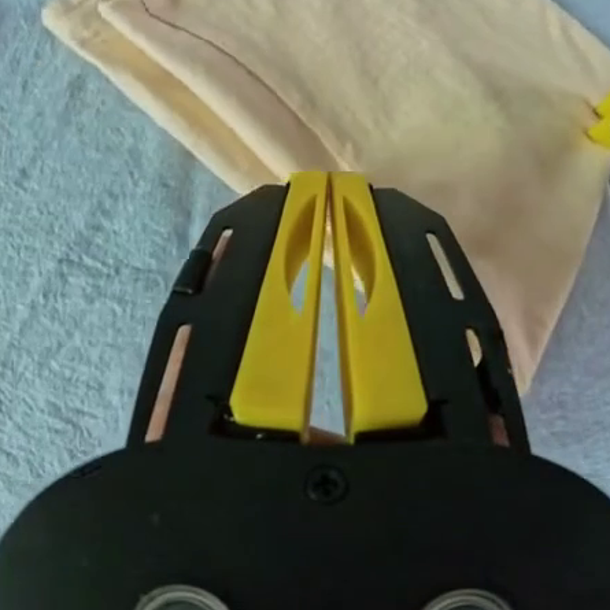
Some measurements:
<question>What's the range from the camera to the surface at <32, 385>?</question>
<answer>Somewhere near 19.2 cm.</answer>
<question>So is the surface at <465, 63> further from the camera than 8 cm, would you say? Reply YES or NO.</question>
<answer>YES.</answer>
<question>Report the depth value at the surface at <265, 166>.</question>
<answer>19.3 cm from the camera.</answer>
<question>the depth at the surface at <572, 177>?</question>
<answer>20.6 cm, roughly.</answer>
